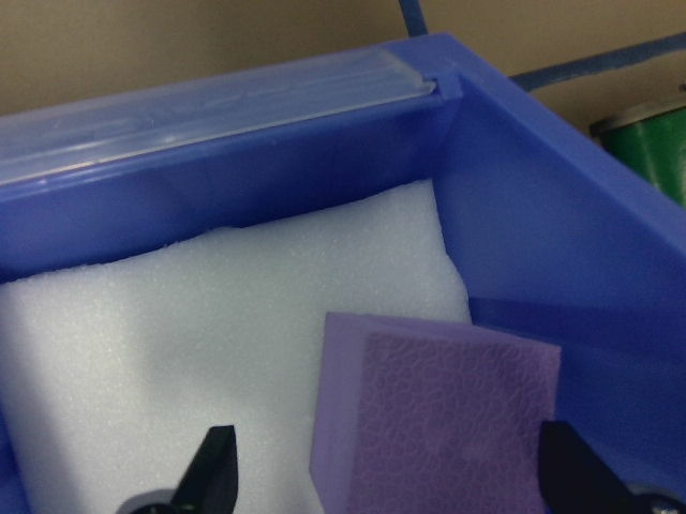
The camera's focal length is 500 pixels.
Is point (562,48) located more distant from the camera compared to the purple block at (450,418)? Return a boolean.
True
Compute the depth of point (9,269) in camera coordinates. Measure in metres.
0.167 metres
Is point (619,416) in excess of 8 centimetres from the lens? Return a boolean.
True
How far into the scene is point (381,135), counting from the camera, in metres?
0.172 metres
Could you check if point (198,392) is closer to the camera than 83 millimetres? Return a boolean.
False
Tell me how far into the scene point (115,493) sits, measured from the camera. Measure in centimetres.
17.4 centimetres
